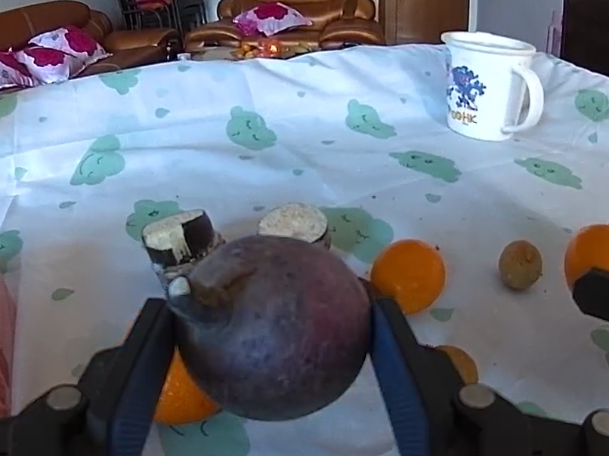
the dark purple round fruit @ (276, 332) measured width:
48 mm
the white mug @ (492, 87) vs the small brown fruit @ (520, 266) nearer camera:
The small brown fruit
